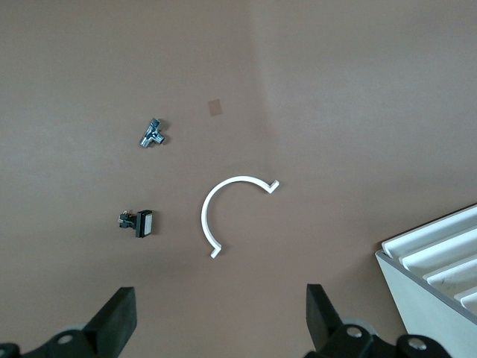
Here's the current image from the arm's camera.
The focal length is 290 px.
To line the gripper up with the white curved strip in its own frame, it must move 3.3 cm up.
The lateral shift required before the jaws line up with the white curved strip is 1.6 cm right.
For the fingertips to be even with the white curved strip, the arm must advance 41.5 cm.
